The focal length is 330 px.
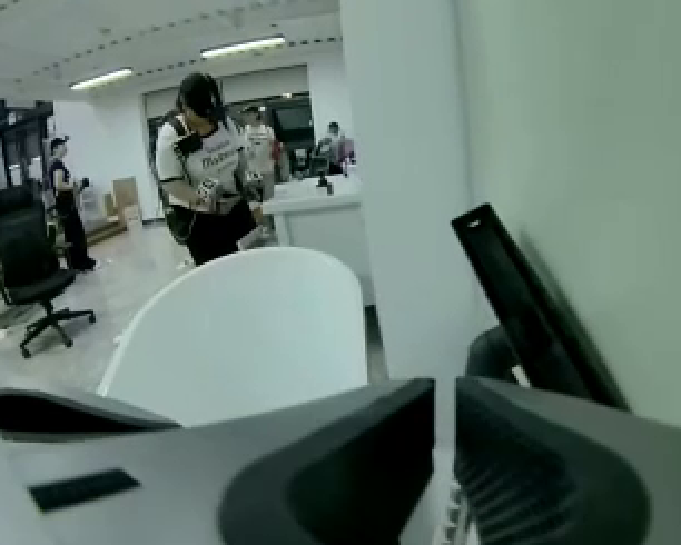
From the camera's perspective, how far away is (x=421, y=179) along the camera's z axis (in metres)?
0.494

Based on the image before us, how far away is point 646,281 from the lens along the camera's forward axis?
131 mm

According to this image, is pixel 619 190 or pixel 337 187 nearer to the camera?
pixel 619 190

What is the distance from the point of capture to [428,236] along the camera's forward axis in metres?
0.527

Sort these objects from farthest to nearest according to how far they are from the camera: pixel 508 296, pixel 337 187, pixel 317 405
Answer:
pixel 337 187
pixel 508 296
pixel 317 405

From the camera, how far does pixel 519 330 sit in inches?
9.59

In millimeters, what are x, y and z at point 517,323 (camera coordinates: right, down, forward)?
(139, 46, 247)

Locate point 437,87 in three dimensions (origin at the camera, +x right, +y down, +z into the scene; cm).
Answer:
(13.5, -27.7, 43.8)

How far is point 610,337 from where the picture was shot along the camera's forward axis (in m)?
0.172

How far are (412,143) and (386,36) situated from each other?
0.562 ft

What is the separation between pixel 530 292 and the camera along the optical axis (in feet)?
0.824

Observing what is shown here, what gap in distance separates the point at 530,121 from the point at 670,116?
15.9 cm

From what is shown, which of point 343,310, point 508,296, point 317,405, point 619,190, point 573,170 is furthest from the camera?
point 343,310

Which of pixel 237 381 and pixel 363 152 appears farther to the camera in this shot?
pixel 237 381

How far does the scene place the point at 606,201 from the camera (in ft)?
0.506

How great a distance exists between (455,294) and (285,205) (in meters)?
1.187

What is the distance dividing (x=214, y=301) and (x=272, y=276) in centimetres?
21.2

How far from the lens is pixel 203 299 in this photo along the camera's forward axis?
3.849 ft

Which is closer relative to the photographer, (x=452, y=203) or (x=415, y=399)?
(x=415, y=399)

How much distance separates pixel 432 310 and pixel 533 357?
1.140 feet

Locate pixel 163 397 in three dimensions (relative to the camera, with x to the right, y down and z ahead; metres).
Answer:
(-0.504, 0.354, 0.948)

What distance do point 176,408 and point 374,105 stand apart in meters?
0.984

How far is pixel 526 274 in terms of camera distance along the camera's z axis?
0.858 feet
